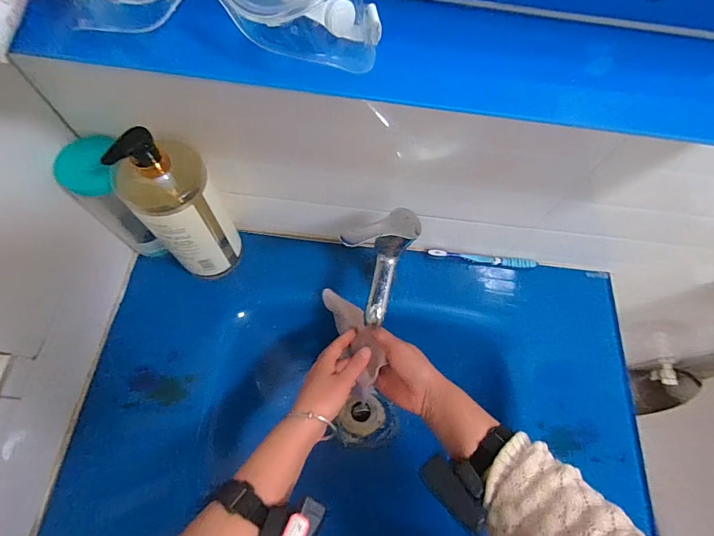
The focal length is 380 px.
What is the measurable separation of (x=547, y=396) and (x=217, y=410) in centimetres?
50.0

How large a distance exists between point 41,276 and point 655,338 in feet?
5.155

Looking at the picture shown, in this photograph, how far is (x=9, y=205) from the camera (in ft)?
1.225

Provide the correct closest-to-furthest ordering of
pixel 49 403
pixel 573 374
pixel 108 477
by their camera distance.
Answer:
pixel 49 403 → pixel 108 477 → pixel 573 374

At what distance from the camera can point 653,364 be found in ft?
3.958

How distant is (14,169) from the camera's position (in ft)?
1.224

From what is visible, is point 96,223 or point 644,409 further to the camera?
point 644,409

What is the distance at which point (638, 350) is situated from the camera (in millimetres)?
1289

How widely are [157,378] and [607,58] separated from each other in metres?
0.636

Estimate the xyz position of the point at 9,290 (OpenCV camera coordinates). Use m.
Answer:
(-0.354, 0.023, 0.384)

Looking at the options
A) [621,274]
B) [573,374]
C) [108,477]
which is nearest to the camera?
[108,477]

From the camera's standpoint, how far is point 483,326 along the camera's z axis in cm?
60.7

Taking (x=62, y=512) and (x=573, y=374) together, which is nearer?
(x=62, y=512)

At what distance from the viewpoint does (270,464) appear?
36.8cm

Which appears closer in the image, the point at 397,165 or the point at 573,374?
the point at 397,165

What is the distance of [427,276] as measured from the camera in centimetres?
61.9

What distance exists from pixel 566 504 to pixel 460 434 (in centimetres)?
10.6

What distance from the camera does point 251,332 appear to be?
59.4 centimetres

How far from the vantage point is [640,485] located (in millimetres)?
522

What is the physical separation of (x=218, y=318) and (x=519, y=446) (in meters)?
0.441

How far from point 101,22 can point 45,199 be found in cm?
27.6

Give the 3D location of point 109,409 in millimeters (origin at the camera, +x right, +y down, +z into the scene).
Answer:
(-339, 194, 516)

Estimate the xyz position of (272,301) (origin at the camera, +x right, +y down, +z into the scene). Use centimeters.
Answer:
(-13.6, 5.5, 60.7)
